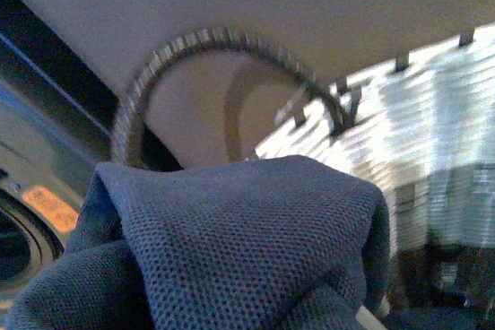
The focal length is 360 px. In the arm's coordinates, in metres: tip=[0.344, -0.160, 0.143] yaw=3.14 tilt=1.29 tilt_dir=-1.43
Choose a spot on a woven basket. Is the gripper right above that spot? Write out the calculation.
Woven basket: at (459, 141)
Spot straight below the gripper: (272, 261)
Error right in the image: about 0.096 m
Error up in the image: about 0.142 m
Image right, in the arm's axes = (cos(yaw), sin(yaw)) = (cos(3.14), sin(3.14)) = (-1.000, 0.002)
Image up, in the arm's axes = (-sin(yaw), cos(yaw)) = (-0.002, -1.000)
Move = error right * image right + error up * image up = 0.096 * (-1.000, 0.002) + 0.142 * (-0.002, -1.000) = (-0.096, -0.142) m
Target = tip + move = (0.344, -0.160) + (-0.096, -0.142) = (0.248, -0.302) m
Distance to move = sqrt((-0.096)^2 + (-0.142)^2) = 0.171 m
Lined up (within 0.02 m)? 0.171 >= 0.02, so no
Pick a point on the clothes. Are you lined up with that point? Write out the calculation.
Clothes: at (245, 268)
Spot straight below the gripper: (272, 261)
Error right in the image: about 0.009 m (as if seen from straight overhead; perspective puts the point's pixel left of the landing spot)
Error up in the image: about -0.021 m
Image right, in the arm's axes = (cos(yaw), sin(yaw)) = (cos(3.14), sin(3.14)) = (-1.000, 0.002)
Image up, in the arm's axes = (-sin(yaw), cos(yaw)) = (-0.002, -1.000)
Move = error right * image right + error up * image up = 0.009 * (-1.000, 0.002) + (-0.021) * (-0.002, -1.000) = (-0.009, 0.021) m
Target = tip + move = (0.344, -0.160) + (-0.009, 0.021) = (0.335, -0.139) m
Distance to move = sqrt((-0.009)^2 + 0.021^2) = 0.023 m
Lined up (within 0.02 m)? 0.023 >= 0.02, so no
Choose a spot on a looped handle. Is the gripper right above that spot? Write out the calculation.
Looped handle: at (217, 39)
Spot straight below the gripper: (272, 261)
Error right in the image: about -0.017 m
Error up in the image: about 0.117 m
Image right, in the arm's axes = (cos(yaw), sin(yaw)) = (cos(3.14), sin(3.14)) = (-1.000, 0.002)
Image up, in the arm's axes = (-sin(yaw), cos(yaw)) = (-0.002, -1.000)
Move = error right * image right + error up * image up = -0.017 * (-1.000, 0.002) + 0.117 * (-0.002, -1.000) = (0.017, -0.117) m
Target = tip + move = (0.344, -0.160) + (0.017, -0.117) = (0.361, -0.277) m
Distance to move = sqrt(0.017^2 + (-0.117)^2) = 0.118 m
Lined up (within 0.02 m)? 0.118 >= 0.02, so no
